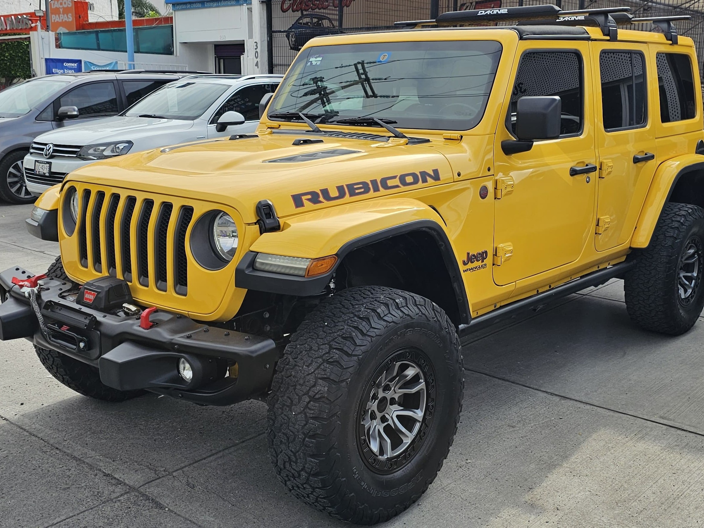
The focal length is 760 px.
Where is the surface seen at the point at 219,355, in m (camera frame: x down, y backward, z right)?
(0.34, -2.81, -0.49)

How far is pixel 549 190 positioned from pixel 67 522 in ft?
9.34

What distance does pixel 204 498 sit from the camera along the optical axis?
3.31m

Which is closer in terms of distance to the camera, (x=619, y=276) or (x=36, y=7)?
(x=619, y=276)

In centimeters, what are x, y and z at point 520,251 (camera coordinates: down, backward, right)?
(-6, -402, 89)

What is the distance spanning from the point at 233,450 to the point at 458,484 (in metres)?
1.10

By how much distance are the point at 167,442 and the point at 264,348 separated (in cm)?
132

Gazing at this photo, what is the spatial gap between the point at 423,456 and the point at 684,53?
12.8ft

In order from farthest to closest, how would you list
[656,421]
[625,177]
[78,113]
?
[78,113], [625,177], [656,421]

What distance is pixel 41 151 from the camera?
9460 mm

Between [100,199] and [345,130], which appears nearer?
[100,199]

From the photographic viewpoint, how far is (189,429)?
13.1ft

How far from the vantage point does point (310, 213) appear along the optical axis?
3.08m

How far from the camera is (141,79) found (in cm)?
1120

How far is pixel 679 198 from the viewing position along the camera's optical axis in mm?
5674

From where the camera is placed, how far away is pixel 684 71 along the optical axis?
555 cm

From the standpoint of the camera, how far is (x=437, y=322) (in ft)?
10.5

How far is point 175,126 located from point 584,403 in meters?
6.32

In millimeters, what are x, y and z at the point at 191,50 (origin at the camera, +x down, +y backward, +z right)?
(-6062, -21768, -4559)

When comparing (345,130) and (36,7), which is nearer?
(345,130)

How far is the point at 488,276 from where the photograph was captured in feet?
12.6

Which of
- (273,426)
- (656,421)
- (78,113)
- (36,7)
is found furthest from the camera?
(36,7)

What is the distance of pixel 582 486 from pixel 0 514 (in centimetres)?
249
